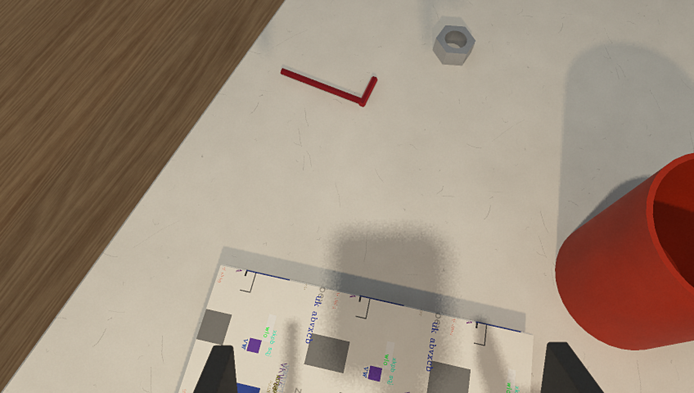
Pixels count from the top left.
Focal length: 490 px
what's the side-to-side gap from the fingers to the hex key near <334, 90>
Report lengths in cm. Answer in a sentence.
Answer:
With respect to the gripper tips, the lateral displacement of the hex key near <334, 90> is 1.8 centimeters to the left.
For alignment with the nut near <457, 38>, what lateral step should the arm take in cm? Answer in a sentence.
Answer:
With respect to the gripper tips, the lateral displacement of the nut near <457, 38> is 7.4 centimeters to the right.
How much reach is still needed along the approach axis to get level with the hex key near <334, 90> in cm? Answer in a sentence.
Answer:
The forward offset of the hex key near <334, 90> from the gripper's fingertips along the approach axis is 25.6 centimeters.
